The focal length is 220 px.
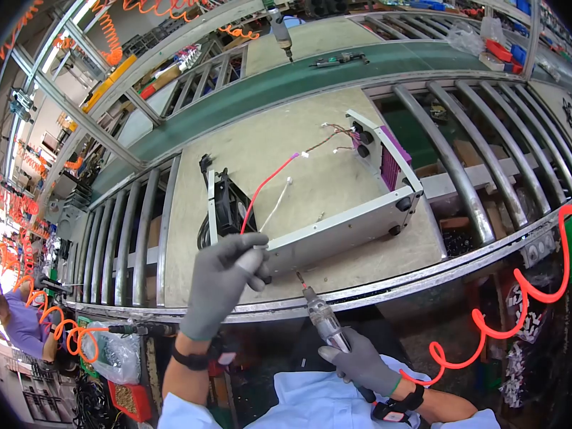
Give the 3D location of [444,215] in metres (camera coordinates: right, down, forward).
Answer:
(0.743, 0.003, 0.841)

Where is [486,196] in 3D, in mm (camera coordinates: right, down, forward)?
(1013, -101, 763)

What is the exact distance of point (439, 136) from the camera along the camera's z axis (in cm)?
48.0

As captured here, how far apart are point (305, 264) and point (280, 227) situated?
10.4 centimetres

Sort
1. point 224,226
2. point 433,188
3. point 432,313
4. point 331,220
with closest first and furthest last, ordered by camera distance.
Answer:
1. point 331,220
2. point 224,226
3. point 433,188
4. point 432,313

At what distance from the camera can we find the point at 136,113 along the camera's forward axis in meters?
1.390

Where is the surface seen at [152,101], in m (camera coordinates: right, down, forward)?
(-1.030, -0.873, 1.301)

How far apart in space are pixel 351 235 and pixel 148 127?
1.320 meters

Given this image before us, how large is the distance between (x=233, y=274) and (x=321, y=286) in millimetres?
228

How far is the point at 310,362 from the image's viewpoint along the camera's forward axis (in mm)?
435

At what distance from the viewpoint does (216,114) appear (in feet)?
2.913

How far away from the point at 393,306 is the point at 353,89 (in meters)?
1.005

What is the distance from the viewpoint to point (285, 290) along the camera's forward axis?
438mm

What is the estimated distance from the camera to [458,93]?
4.034ft

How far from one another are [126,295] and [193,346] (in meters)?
0.679

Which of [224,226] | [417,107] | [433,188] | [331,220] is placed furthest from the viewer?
[433,188]

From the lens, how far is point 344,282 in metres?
0.405

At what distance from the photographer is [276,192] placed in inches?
21.66

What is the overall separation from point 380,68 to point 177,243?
94.1 cm

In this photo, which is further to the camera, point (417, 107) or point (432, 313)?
point (432, 313)

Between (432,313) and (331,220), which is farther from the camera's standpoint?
(432,313)

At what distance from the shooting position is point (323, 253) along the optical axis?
0.425 meters
